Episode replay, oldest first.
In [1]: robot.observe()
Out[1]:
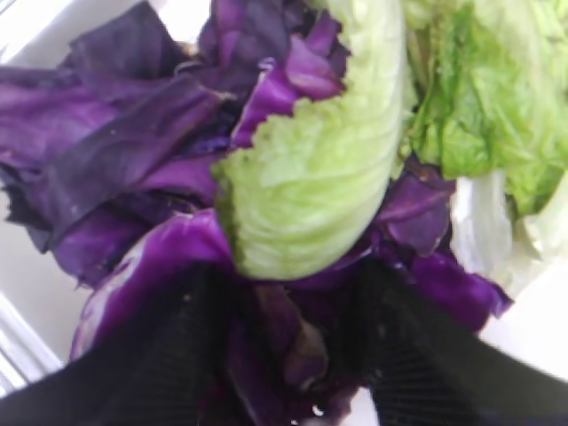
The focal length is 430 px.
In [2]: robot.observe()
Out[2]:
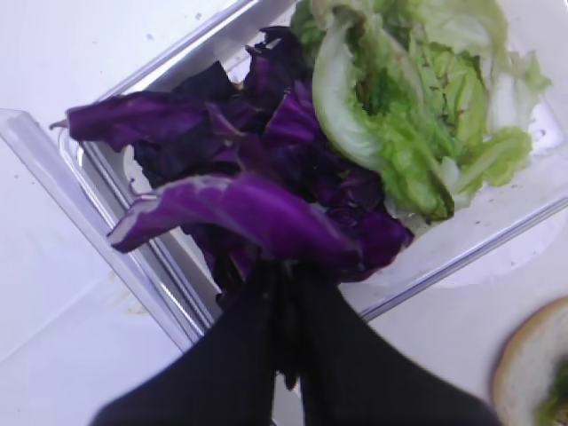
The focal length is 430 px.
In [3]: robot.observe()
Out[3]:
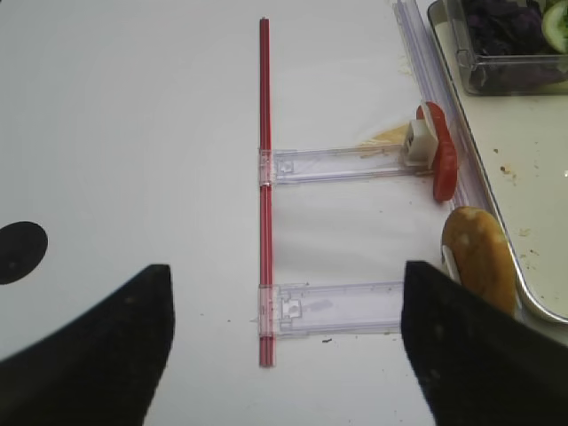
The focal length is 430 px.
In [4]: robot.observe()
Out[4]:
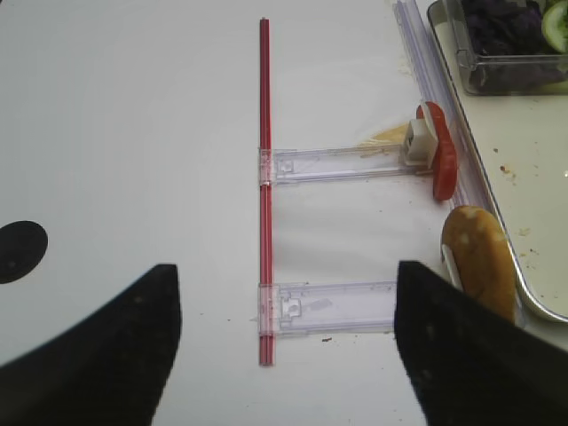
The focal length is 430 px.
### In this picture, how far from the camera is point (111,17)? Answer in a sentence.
From the viewpoint of this photo, point (111,17) is 56.1 centimeters away.

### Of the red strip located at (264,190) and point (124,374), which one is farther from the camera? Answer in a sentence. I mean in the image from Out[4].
Of point (124,374) and the red strip located at (264,190), the one with the larger depth is the red strip located at (264,190).

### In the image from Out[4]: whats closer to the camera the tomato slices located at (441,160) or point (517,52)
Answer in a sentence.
Depth-wise, of the tomato slices located at (441,160) and point (517,52), the nearer is the tomato slices located at (441,160).

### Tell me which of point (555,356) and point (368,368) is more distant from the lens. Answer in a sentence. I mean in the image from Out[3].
Of point (555,356) and point (368,368), the one farther from the camera is point (368,368).

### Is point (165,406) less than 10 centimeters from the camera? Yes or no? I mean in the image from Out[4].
no

